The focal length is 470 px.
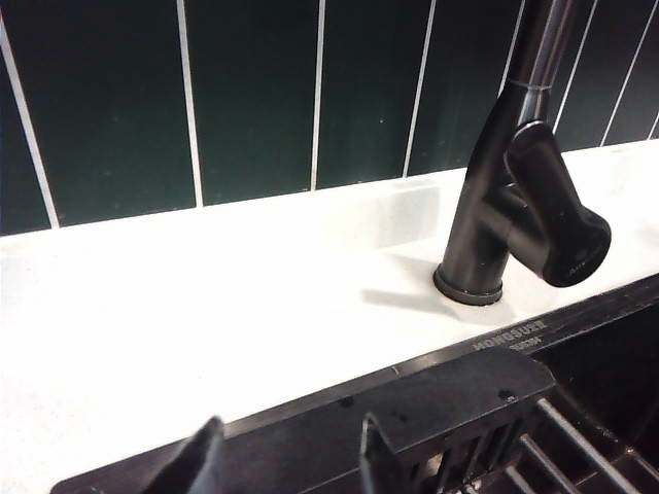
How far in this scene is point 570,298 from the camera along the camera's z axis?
33.5 centimetres

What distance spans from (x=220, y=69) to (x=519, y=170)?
0.16 metres

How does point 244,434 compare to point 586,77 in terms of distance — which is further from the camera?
point 586,77

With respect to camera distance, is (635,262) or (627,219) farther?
(627,219)

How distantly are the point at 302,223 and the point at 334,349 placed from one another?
0.296 ft

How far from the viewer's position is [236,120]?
0.891 ft

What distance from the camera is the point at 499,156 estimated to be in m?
0.27

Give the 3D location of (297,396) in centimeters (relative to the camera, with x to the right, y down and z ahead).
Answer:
(-2.1, 7.7, 24.3)

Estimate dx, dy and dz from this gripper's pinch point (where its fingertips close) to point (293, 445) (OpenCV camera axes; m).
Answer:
(-0.011, 0.051, 0.118)

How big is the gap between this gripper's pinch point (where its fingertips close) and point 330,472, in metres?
0.12

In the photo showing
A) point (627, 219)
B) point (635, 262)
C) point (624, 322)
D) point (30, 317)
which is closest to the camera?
point (30, 317)

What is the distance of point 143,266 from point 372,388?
0.497 ft

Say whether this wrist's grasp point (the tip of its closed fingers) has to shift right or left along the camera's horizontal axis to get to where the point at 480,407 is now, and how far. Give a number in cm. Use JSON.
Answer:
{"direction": "right", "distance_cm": 8.2}

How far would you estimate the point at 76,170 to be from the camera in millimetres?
246

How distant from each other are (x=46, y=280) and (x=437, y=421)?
220 millimetres

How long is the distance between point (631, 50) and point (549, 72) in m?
0.22

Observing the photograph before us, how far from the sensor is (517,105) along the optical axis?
0.842 ft

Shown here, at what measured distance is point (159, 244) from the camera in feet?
0.91

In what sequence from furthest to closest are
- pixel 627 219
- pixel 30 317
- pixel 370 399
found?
pixel 627 219
pixel 30 317
pixel 370 399

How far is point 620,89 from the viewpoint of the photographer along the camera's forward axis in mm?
423

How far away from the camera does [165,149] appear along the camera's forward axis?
0.26m

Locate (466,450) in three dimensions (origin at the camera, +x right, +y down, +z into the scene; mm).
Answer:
(70, 110, 256)

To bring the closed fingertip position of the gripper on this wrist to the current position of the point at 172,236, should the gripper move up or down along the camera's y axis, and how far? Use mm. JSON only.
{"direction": "up", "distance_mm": 45}

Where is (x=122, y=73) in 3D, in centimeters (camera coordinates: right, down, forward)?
(-10.7, -8.6, 23.2)

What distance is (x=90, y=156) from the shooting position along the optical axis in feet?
0.81

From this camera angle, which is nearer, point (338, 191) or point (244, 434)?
point (244, 434)

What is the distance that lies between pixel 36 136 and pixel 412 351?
0.752 feet
